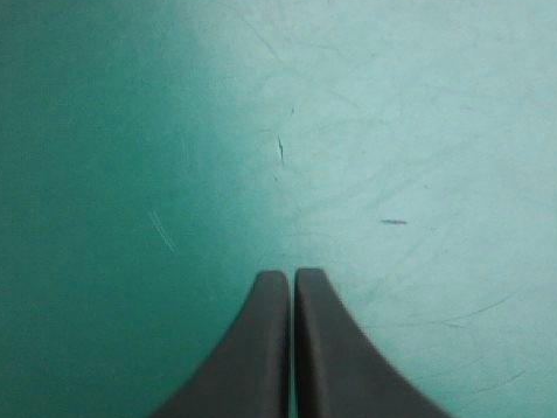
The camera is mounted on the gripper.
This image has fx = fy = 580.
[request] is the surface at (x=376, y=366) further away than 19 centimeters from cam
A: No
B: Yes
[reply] A
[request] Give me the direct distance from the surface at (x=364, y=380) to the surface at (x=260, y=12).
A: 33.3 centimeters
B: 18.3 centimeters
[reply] B
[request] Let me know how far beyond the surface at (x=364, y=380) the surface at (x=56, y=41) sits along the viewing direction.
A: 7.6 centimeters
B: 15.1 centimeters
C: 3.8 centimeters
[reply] B
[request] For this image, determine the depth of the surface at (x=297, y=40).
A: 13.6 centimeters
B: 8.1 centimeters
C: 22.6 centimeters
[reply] C
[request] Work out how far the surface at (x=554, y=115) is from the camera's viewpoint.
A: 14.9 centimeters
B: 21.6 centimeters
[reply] B
